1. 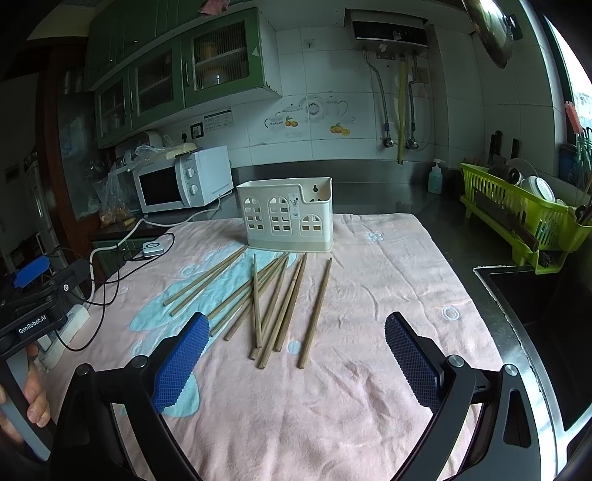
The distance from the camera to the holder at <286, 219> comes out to 452 millimetres.
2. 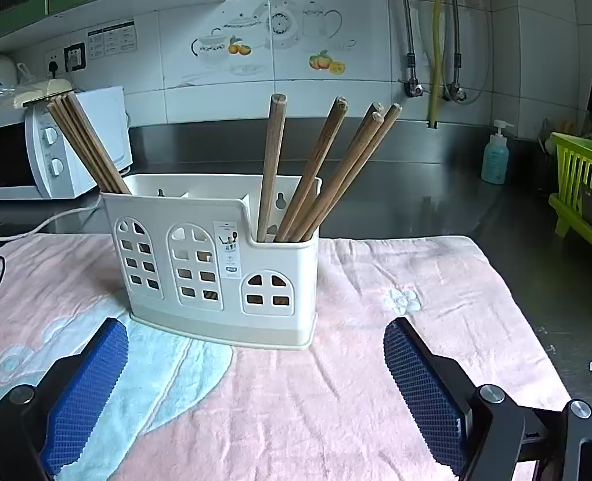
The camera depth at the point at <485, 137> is 941 millimetres.
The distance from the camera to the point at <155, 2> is 725 millimetres.
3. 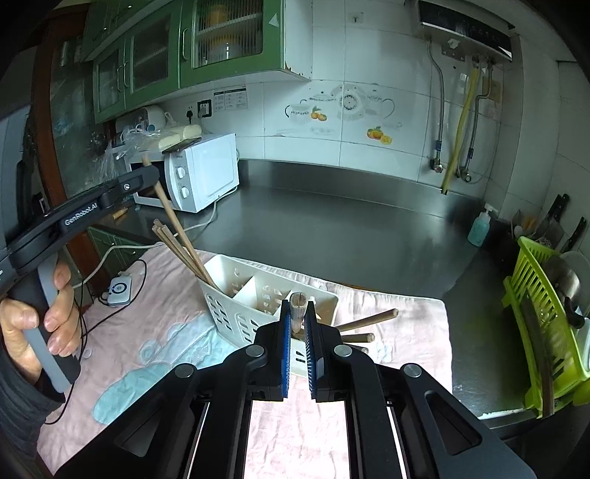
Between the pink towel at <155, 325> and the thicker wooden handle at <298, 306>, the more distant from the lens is the pink towel.
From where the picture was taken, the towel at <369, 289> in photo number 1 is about 347 millimetres away.
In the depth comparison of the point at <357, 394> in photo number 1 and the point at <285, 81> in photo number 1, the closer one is the point at <357, 394> in photo number 1.
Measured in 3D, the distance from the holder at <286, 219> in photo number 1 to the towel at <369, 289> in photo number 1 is 211 millimetres.
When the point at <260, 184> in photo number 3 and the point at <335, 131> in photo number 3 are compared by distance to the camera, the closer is the point at <335, 131> in photo number 3.
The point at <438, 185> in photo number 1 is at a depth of 859 millimetres.
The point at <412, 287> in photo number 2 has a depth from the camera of 400 millimetres.
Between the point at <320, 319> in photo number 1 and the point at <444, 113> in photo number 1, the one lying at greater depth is the point at <444, 113> in photo number 1.
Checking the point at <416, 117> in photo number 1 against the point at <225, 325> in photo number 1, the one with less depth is the point at <225, 325> in photo number 1.
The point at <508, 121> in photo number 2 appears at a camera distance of 833 millimetres.
